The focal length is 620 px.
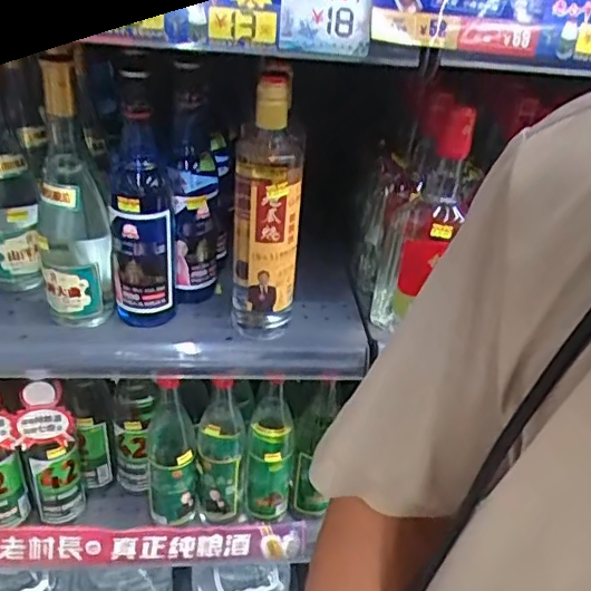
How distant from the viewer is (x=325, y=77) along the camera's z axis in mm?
650

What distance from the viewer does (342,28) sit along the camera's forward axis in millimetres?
490

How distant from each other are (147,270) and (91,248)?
0.077 meters

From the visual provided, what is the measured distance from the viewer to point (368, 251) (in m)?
0.762

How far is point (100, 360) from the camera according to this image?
0.654 metres

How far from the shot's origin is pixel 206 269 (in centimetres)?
71.2

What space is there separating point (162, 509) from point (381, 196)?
0.495 m

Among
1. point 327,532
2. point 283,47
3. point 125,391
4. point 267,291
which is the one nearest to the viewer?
point 327,532

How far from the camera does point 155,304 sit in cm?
67.4

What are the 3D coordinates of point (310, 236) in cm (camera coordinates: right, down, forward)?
(1.9, -7.3, 78.2)

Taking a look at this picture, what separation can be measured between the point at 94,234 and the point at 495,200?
0.506m

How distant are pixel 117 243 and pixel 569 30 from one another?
0.446 metres

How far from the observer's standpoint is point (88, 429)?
0.829 m

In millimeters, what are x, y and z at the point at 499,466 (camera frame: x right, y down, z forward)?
(80, 67, 245)

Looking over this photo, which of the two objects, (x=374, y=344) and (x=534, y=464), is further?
(x=374, y=344)

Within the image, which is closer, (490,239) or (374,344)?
(490,239)

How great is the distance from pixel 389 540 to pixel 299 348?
1.070ft

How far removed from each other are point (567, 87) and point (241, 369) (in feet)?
1.515

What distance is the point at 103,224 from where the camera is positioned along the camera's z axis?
643mm

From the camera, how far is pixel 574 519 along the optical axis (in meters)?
0.210

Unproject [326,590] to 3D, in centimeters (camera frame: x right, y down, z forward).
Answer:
(1.9, 17.9, 37.9)

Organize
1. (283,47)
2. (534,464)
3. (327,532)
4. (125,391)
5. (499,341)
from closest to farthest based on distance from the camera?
(534,464)
(499,341)
(327,532)
(283,47)
(125,391)

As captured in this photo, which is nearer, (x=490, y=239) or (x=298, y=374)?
(x=490, y=239)
